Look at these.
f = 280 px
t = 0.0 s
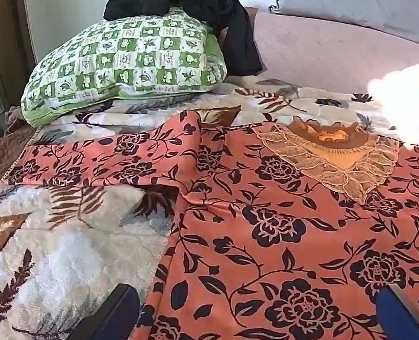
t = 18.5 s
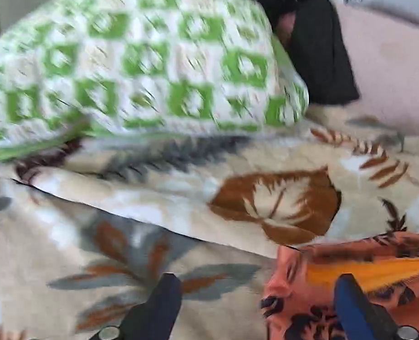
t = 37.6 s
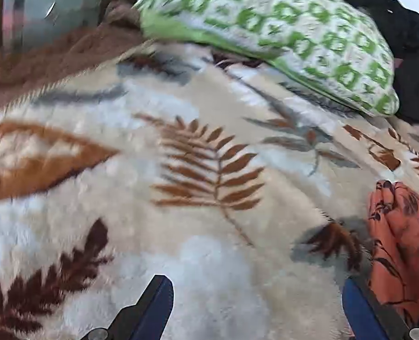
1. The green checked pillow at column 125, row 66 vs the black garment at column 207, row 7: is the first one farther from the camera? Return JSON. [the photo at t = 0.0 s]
{"answer": false}
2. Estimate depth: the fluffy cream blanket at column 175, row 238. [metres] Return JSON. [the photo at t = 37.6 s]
{"answer_m": 0.194}
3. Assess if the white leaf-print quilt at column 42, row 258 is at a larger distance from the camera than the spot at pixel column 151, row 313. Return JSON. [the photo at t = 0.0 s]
{"answer": true}
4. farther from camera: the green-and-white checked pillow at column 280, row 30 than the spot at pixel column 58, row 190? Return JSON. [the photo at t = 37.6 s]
{"answer": true}
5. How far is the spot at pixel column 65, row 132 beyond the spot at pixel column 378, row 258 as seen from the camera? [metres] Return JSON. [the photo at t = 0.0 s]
{"answer_m": 0.312}
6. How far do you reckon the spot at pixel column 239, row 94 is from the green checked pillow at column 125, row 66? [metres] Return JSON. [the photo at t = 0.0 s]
{"answer_m": 0.278}
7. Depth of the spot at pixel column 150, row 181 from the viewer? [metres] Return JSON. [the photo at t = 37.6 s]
{"answer_m": 0.236}
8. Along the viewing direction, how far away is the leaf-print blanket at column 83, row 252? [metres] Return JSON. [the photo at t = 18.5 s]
{"answer_m": 0.221}
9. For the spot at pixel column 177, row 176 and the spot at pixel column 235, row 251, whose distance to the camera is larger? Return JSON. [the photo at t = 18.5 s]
{"answer": "spot at pixel column 177, row 176"}
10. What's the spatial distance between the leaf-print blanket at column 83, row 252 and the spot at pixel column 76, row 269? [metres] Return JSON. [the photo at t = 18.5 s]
{"answer_m": 0.017}
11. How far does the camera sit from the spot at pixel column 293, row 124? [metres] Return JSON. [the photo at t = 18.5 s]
{"answer_m": 0.283}
